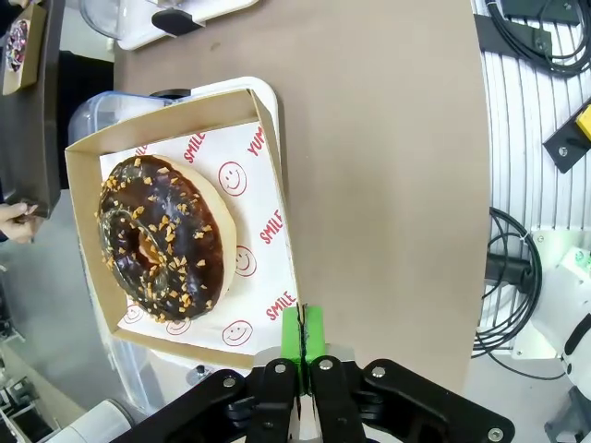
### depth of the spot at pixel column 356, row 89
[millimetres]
378mm.

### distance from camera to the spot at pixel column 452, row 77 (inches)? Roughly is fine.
13in.

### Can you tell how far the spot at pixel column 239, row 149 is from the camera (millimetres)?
162mm.

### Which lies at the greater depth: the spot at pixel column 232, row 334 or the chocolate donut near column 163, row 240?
The spot at pixel column 232, row 334.

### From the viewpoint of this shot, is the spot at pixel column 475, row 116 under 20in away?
Yes.

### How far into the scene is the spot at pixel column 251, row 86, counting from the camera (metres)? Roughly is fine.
0.40m.

